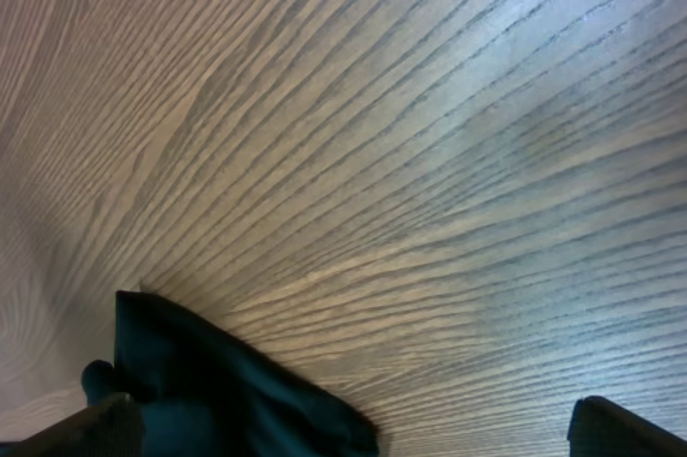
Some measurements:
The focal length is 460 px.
Relative to my fingers, the black garment seen at column 257, row 443 is on my left.
In the gripper's forward direction, the gap from the tips to the black garment seen at column 257, row 443 measures 0.19 meters.
Aligning the fingers with the black garment seen at column 257, row 443, as seen in the wrist camera, takes a vertical move of 0.21 meters down.
